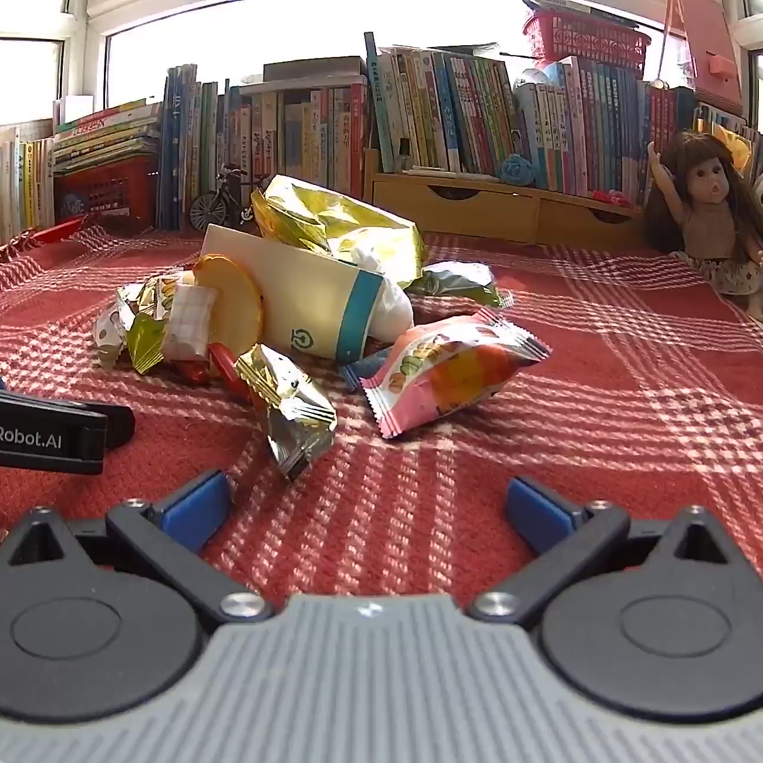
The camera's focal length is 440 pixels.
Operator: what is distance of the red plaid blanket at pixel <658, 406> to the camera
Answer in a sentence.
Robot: From the lens, the red plaid blanket at pixel <658, 406> is about 20.6 cm away.
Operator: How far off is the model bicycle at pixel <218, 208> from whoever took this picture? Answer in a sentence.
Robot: Looking through the camera, the model bicycle at pixel <218, 208> is about 64.2 cm away.
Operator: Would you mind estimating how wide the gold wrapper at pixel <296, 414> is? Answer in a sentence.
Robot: To grasp the gold wrapper at pixel <296, 414>, the gripper must open about 2.6 cm.
